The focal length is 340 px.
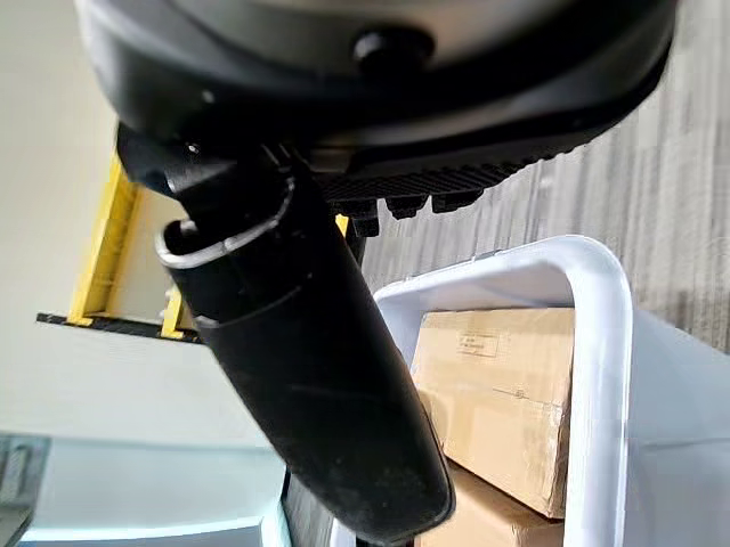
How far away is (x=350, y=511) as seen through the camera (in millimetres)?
81

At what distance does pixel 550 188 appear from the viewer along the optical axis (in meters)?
0.881

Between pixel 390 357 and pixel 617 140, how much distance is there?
37.00 inches

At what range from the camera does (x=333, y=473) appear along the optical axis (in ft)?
0.250

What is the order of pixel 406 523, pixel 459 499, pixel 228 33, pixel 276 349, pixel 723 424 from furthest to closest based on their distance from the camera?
1. pixel 459 499
2. pixel 723 424
3. pixel 406 523
4. pixel 276 349
5. pixel 228 33

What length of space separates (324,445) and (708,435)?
0.322 metres

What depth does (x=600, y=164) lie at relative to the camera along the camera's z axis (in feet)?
2.548

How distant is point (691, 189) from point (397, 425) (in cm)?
81.7

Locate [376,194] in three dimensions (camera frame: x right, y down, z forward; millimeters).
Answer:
(3, -20, 78)

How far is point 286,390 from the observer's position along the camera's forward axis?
0.219 ft

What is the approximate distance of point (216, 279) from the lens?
5.8cm

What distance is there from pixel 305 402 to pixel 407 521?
0.044 metres

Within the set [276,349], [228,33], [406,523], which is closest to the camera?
[228,33]

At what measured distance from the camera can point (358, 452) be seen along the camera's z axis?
0.244ft

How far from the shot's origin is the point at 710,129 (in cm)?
60.2

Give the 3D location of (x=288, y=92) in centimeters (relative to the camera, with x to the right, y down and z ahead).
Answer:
(-1.1, -2.7, 4.8)

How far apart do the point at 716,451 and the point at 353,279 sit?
34.8 cm

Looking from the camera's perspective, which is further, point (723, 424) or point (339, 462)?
point (723, 424)

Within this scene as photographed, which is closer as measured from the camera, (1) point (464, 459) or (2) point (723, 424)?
(2) point (723, 424)

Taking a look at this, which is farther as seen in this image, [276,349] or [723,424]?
[723,424]

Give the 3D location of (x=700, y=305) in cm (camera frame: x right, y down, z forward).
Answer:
(55.8, 3.7, 56.4)

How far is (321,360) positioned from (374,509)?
0.044m

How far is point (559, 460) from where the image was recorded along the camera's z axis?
0.310m
